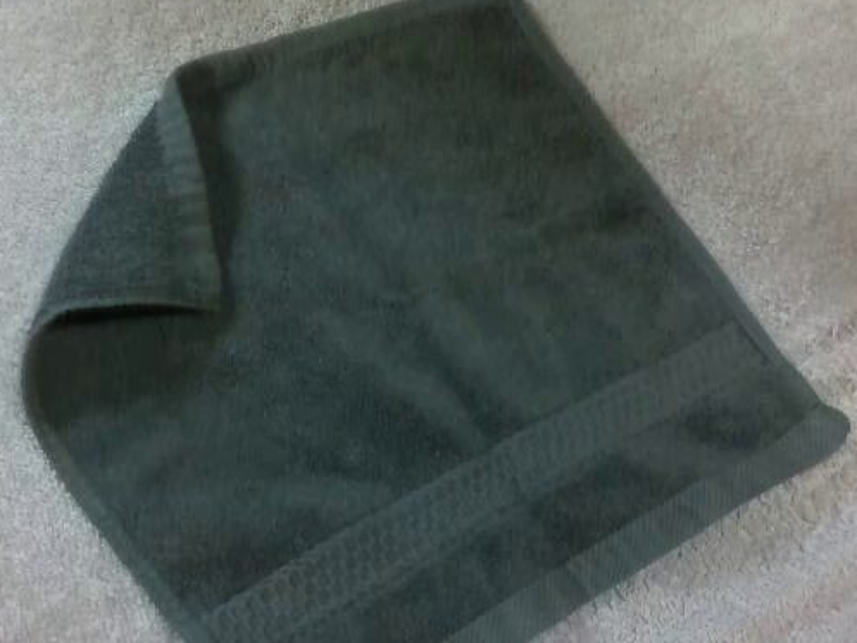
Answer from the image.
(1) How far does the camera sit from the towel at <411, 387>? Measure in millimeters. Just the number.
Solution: 390
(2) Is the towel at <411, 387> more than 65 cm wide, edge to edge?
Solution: No
